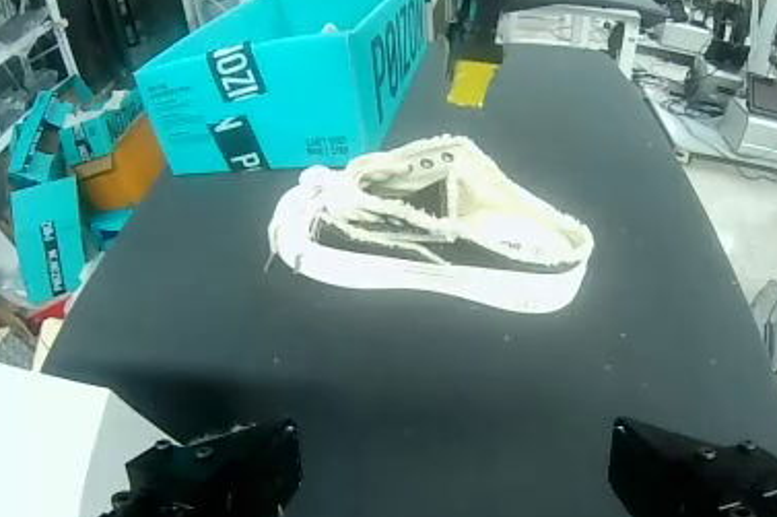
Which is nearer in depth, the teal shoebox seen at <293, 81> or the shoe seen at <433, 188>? The shoe is closer.
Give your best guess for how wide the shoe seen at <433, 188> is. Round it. My estimate is 0.12 m.
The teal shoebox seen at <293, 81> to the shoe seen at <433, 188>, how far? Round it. Roughly 0.20 m.
